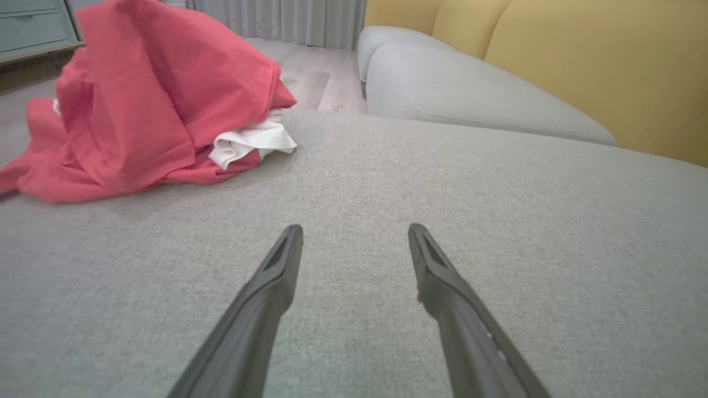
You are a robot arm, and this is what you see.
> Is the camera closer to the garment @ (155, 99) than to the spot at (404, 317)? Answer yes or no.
No.
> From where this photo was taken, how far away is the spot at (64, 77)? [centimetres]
~18.6 centimetres.
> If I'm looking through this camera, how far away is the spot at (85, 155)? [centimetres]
~19.7 centimetres.
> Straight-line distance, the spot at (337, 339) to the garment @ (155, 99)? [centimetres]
~19.9 centimetres.
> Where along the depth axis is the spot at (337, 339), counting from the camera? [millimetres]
~135 millimetres.
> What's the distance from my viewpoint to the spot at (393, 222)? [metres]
~0.200 metres.
